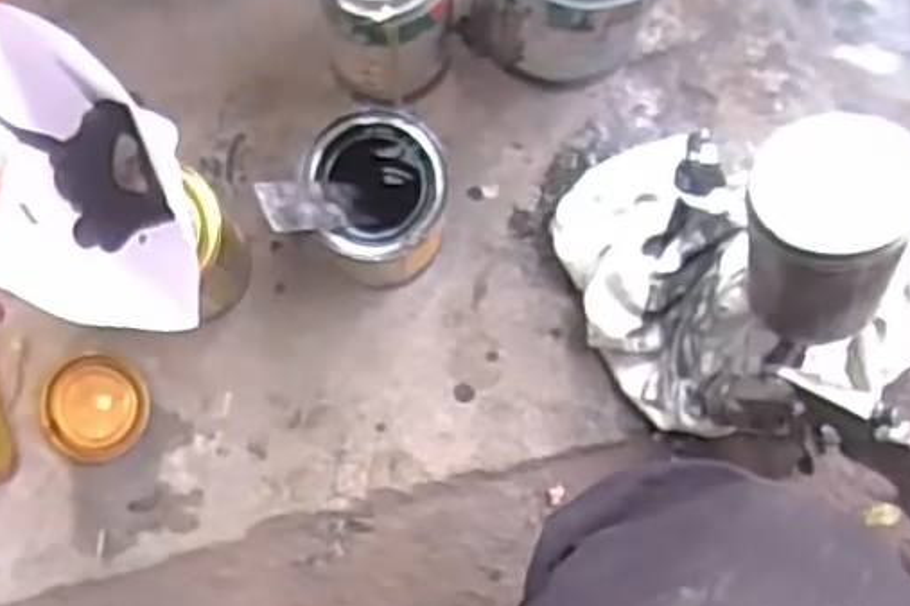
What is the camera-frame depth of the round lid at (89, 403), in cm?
66.9
